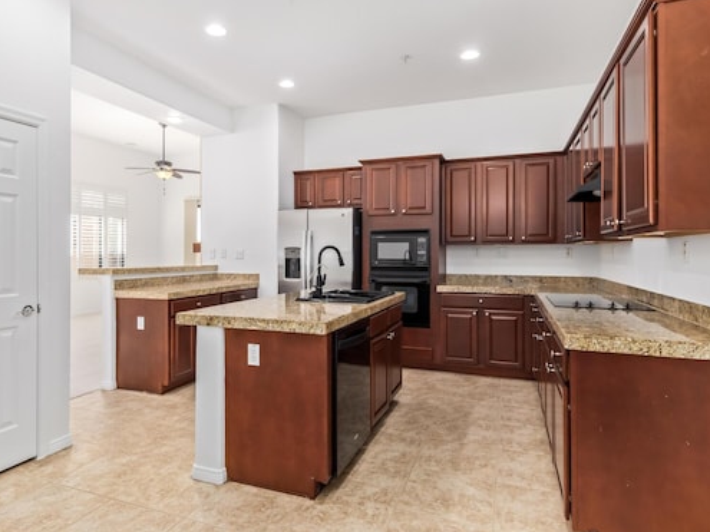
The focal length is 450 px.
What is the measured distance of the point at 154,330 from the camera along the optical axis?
4.02 m

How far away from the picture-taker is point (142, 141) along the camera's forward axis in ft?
26.0

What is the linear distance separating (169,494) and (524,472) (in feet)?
6.50

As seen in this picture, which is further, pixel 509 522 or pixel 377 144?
pixel 377 144

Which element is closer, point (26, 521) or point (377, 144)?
point (26, 521)

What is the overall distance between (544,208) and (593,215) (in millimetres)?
1004

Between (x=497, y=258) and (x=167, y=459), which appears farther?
(x=497, y=258)

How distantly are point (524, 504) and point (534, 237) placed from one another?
3.10 meters

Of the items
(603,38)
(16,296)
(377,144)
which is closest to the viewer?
(16,296)

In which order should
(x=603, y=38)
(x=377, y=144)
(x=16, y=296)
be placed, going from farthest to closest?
(x=377, y=144), (x=603, y=38), (x=16, y=296)

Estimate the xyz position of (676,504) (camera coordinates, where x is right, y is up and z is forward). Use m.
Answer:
(1.23, -0.91, 1.83)

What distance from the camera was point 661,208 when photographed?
1832mm

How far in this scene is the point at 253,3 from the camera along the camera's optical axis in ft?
10.5

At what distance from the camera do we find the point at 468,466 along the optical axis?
2.75m

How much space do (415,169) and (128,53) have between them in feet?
10.1

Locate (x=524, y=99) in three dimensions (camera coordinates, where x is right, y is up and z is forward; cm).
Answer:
(191, 190, 520)

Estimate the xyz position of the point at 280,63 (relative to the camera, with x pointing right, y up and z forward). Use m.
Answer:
(-0.73, 1.96, 4.28)

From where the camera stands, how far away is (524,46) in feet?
13.2

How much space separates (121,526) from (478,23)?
403 cm

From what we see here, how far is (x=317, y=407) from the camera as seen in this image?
2.29 metres

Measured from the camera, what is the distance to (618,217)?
7.78 ft

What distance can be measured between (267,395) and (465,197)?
3482 mm

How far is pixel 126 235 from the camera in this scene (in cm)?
870
